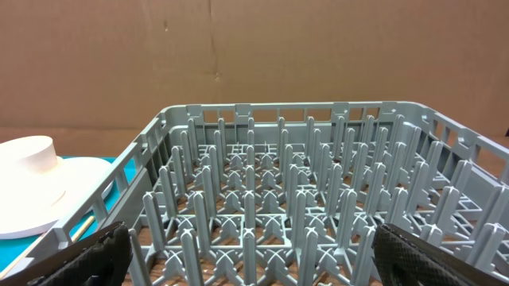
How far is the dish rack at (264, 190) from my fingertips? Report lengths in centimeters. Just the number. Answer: 27.3
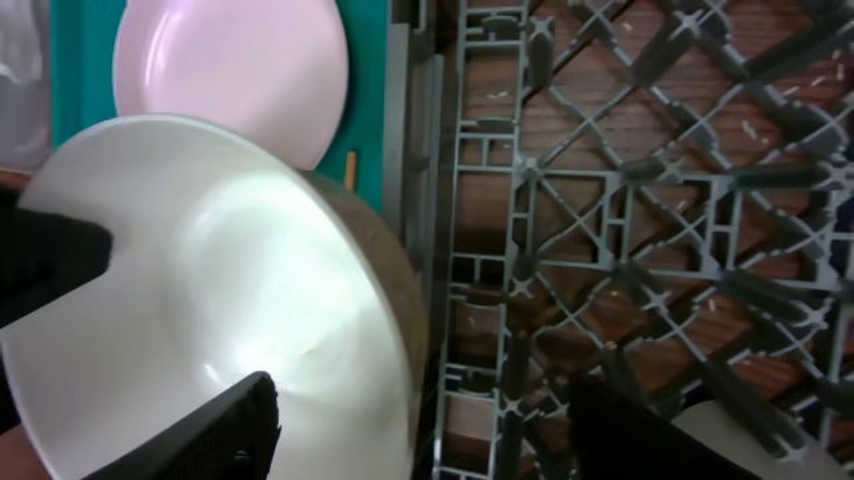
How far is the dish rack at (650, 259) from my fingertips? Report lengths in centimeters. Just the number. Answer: 19.2
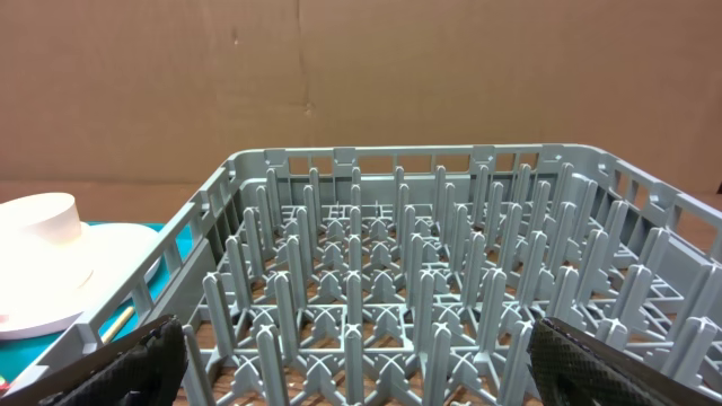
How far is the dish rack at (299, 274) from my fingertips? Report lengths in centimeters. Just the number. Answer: 24.5
